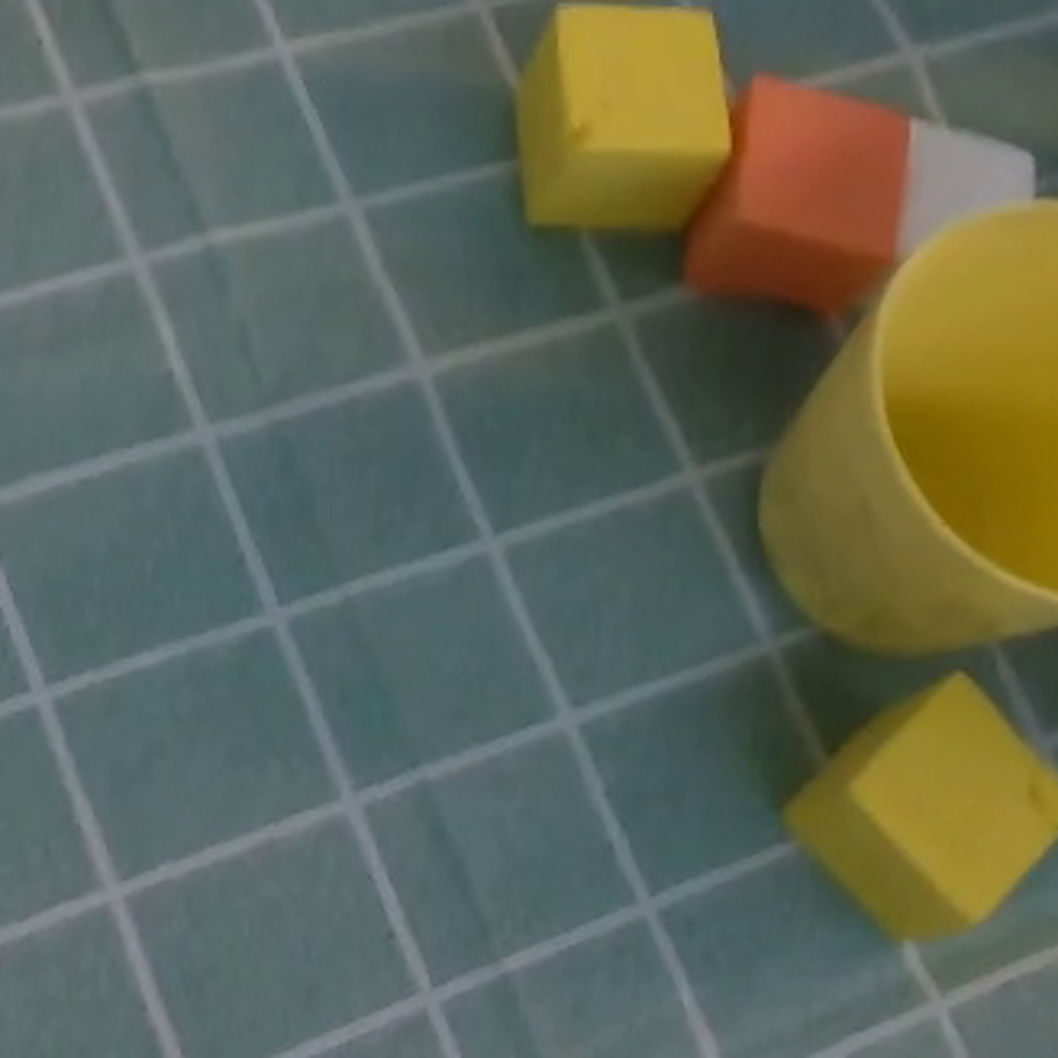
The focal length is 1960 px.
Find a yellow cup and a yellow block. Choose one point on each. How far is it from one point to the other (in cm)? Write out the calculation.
Yellow cup: at (1037, 443), depth ≈ 40.0 cm
Yellow block: at (937, 811), depth ≈ 36.9 cm
Difference across the image ≈ 7.6 cm
Depth difference = 40.0 - 36.9 = 3.1 cm
Distance = √(difference across the image² + depth difference²) = √(7.6² + 3.1²) = 8.2 cm
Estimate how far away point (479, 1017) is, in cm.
37.4
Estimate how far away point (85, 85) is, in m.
0.42
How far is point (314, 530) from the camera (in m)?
0.40
